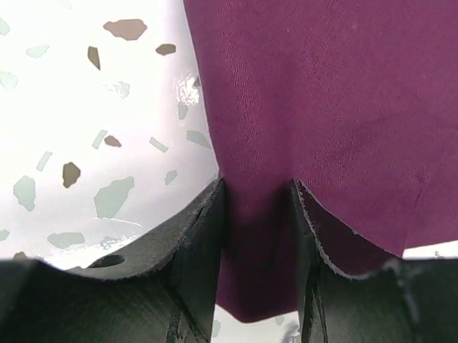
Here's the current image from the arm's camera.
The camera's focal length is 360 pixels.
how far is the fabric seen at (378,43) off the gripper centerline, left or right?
It comes to 2.3 inches to the right.
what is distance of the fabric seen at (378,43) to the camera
It's roughly 6.9 inches from the lens.
